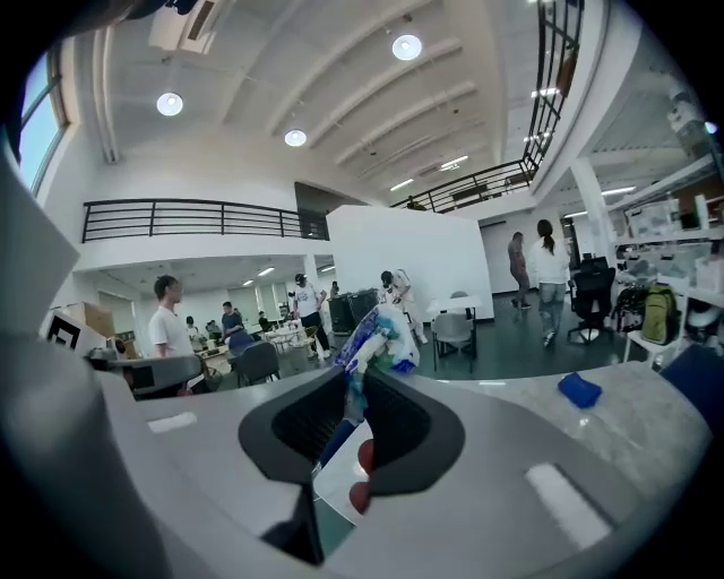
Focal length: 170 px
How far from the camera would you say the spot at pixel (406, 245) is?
Its depth is about 3670mm.
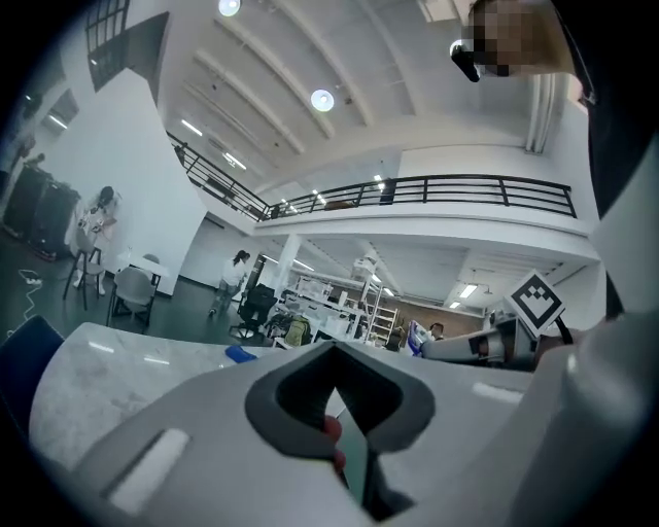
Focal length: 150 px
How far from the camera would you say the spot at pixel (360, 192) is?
Its depth is about 2881mm.
